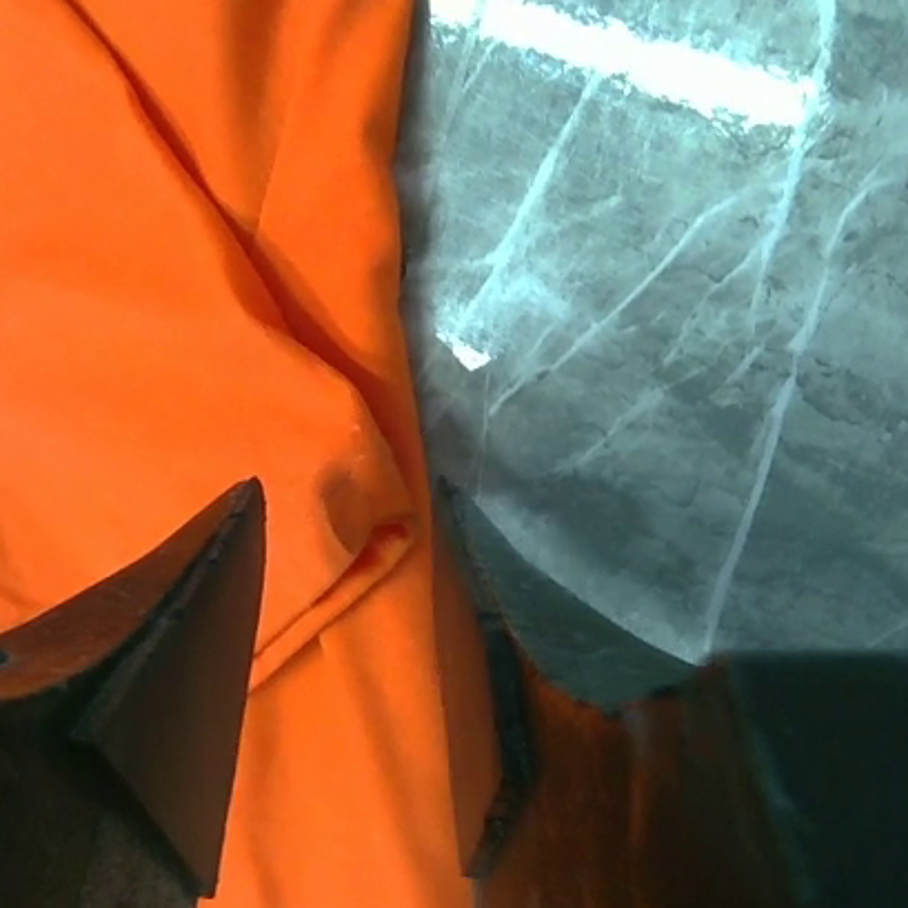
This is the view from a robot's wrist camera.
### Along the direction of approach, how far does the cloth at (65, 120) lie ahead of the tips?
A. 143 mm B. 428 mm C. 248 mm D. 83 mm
D. 83 mm

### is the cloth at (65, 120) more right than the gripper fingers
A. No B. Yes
A. No

